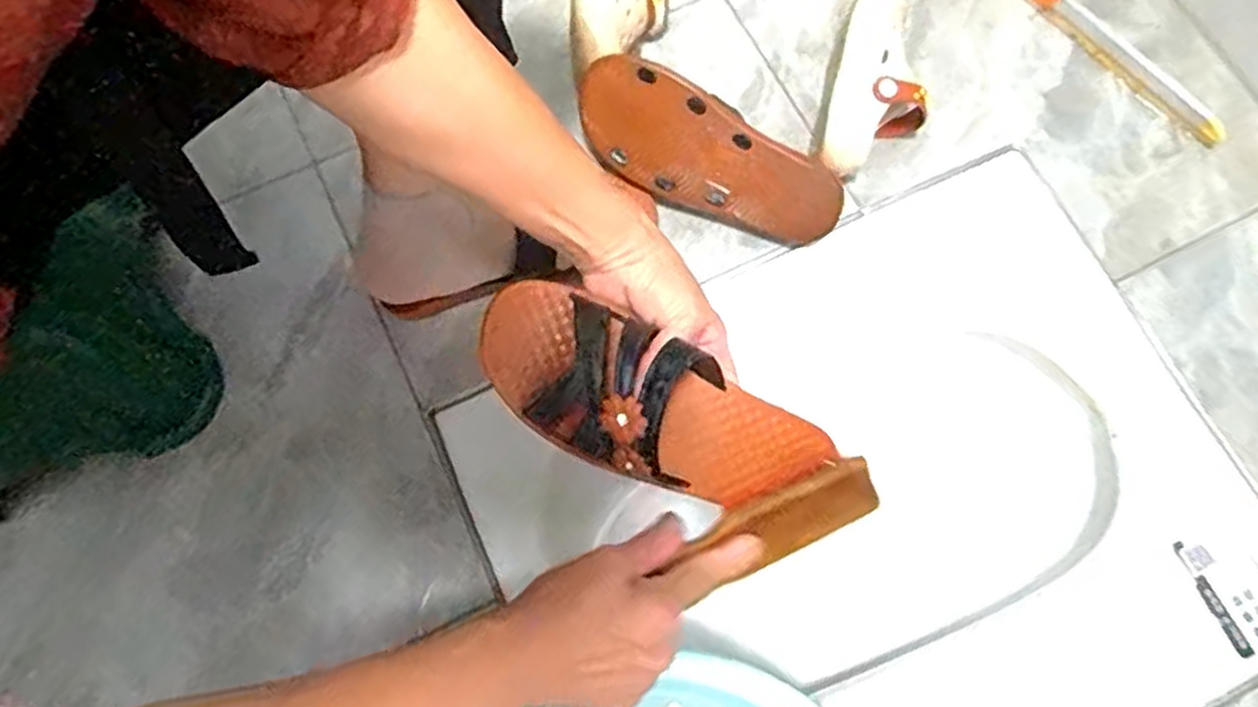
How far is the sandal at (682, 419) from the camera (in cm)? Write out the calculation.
Opposite edges: (495, 295), (837, 463)
True size ~ 21.6 cm
Size in the image = sqrt((837 - 495)**2 + (463 - 295)**2) = 381 px
Focal length ~ 780 px
Depth = focal length * true size / size in the image = 780 * 21.6 / 381 = 44.2 cm
